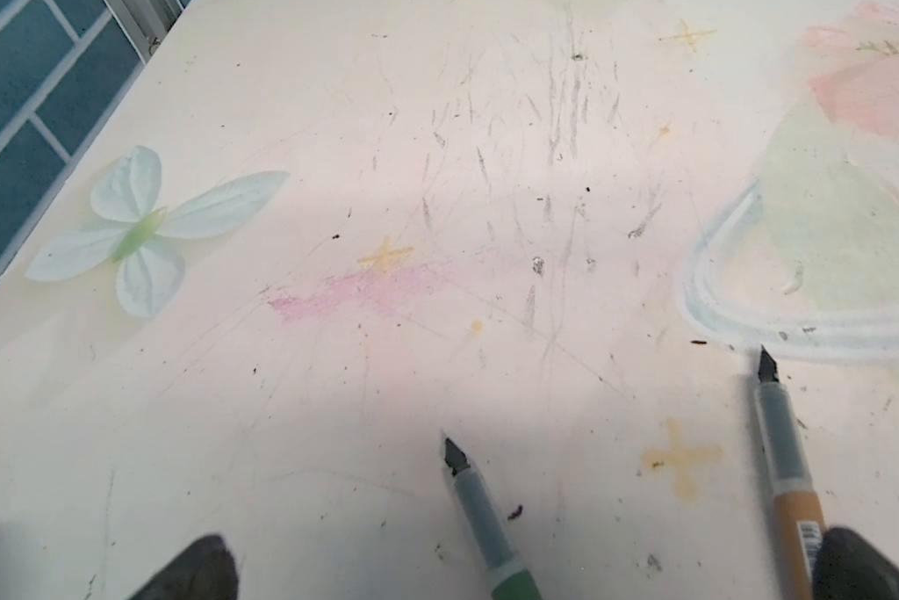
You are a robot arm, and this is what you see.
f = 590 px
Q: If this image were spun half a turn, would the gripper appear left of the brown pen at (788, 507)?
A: no
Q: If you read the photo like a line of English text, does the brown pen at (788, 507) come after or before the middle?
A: after
